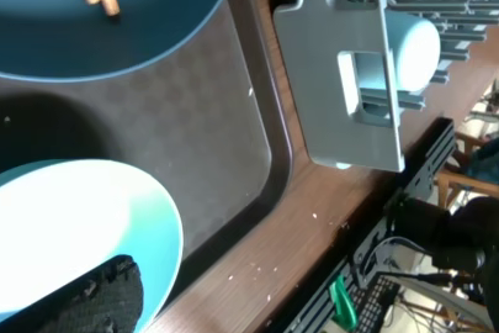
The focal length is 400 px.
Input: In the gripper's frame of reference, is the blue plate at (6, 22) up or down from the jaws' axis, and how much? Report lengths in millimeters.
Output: 37 mm up.
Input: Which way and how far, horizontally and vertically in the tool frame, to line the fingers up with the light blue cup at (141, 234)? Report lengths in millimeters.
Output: 105 mm left and 95 mm down.
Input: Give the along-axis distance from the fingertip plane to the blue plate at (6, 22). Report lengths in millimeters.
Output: Around 119 mm.
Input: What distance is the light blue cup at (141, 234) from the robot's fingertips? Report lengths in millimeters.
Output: Around 189 mm.
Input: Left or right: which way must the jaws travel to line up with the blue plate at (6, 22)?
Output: Left.
